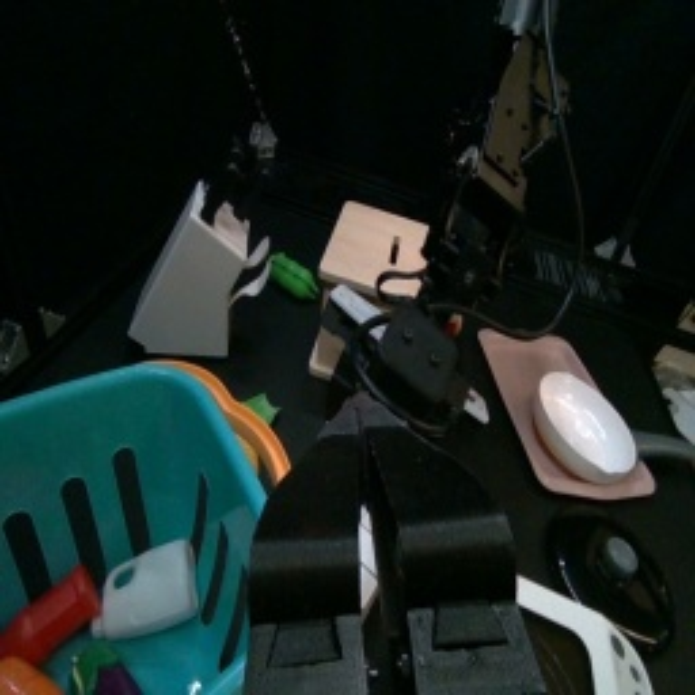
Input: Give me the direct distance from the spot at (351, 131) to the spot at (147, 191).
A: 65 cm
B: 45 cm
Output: B
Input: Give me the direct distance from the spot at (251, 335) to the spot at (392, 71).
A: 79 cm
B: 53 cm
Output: B
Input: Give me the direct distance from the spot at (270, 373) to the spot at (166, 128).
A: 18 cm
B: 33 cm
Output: B
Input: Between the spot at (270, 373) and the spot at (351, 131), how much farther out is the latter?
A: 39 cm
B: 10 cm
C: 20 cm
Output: A
